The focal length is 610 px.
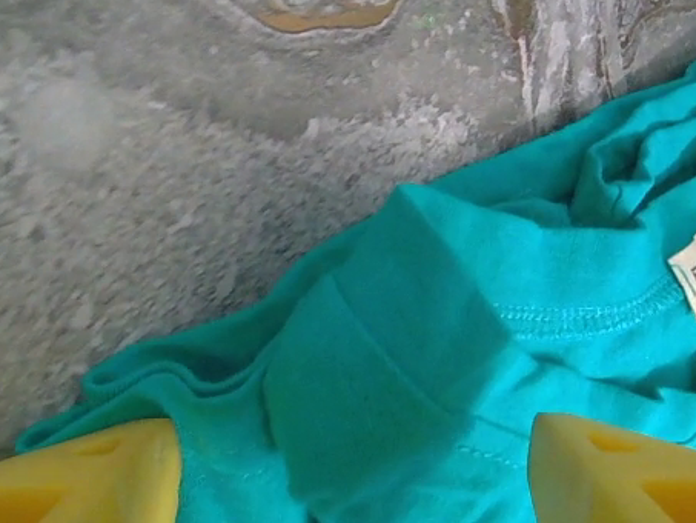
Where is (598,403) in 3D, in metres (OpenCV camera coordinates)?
(0.051, 0.029, 0.125)

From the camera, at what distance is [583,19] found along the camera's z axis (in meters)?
0.143

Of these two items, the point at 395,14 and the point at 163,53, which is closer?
the point at 163,53

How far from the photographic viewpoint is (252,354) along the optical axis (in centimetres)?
9.8

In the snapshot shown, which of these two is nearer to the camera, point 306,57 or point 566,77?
point 306,57

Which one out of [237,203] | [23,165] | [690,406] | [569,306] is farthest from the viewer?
[690,406]

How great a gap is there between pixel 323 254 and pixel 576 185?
0.067 metres

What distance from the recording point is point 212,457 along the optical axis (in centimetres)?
9.2

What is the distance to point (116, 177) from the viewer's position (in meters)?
0.084

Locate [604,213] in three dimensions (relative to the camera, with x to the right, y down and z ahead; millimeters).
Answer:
(56, -11, 131)

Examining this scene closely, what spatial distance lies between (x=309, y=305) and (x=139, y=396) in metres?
0.028

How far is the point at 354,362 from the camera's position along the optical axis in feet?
0.302

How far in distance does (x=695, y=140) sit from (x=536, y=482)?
0.119 metres

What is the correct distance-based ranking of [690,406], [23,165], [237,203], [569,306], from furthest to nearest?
[690,406] → [569,306] → [237,203] → [23,165]

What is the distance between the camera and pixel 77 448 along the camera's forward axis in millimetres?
80

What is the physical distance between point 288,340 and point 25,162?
1.77 inches

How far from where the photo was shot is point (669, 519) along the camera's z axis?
6.3cm

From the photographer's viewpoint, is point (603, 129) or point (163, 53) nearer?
point (163, 53)

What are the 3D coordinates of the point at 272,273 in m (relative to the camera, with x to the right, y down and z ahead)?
(-0.013, 0.002, 0.104)

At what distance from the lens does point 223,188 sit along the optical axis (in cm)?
9.5

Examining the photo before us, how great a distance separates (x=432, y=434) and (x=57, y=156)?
0.216 feet

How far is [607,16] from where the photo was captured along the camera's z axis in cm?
14.9
